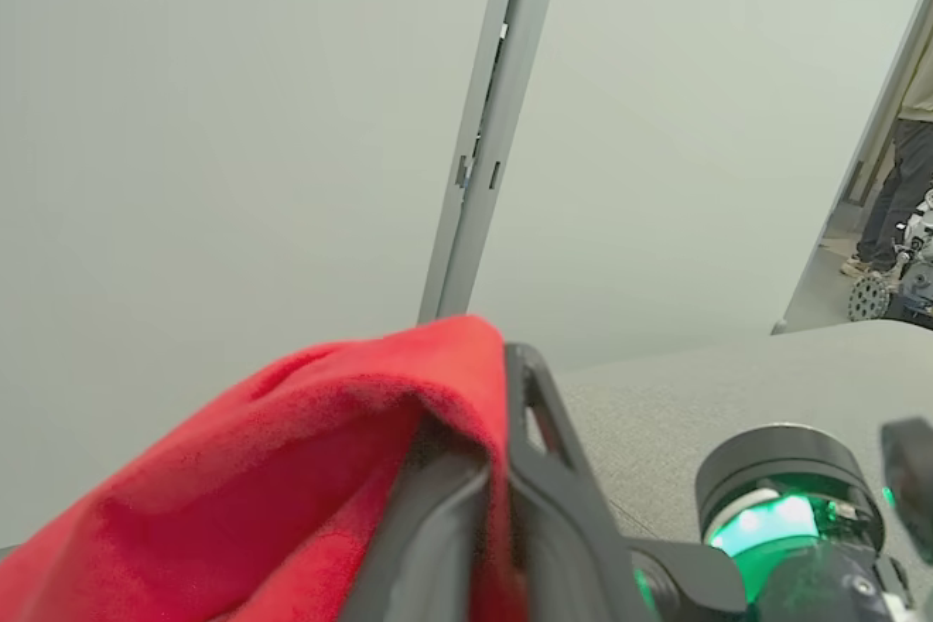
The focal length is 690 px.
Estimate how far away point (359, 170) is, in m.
0.716
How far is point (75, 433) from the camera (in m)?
0.639
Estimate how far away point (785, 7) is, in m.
1.049
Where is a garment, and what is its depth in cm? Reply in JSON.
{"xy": [885, 211], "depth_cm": 283.9}
